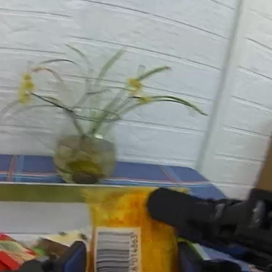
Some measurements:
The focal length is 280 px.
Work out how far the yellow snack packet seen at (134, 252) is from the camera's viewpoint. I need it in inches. 5.1in
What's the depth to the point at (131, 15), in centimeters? 52.0cm
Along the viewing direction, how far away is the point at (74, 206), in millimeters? 310mm
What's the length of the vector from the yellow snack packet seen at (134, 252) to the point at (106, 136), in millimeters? 347mm
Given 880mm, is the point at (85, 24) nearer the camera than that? Yes
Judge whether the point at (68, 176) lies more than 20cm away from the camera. Yes
